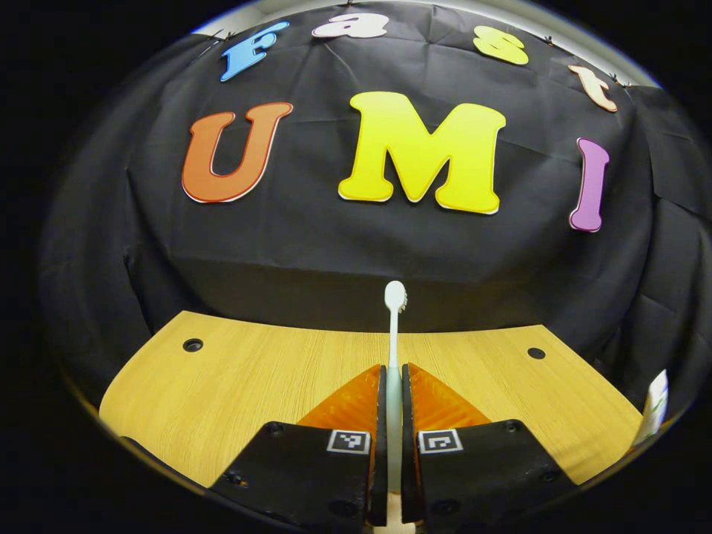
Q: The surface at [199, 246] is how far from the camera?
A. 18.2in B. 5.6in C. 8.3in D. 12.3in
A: A. 18.2in
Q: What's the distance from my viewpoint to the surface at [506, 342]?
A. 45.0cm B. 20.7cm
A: A. 45.0cm
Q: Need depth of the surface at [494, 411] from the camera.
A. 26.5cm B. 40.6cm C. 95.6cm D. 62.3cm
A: A. 26.5cm
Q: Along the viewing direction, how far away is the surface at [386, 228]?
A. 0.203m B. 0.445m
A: B. 0.445m
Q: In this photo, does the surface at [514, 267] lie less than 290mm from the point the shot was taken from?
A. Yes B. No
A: B. No
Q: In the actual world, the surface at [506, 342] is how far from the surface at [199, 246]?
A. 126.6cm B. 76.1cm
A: B. 76.1cm
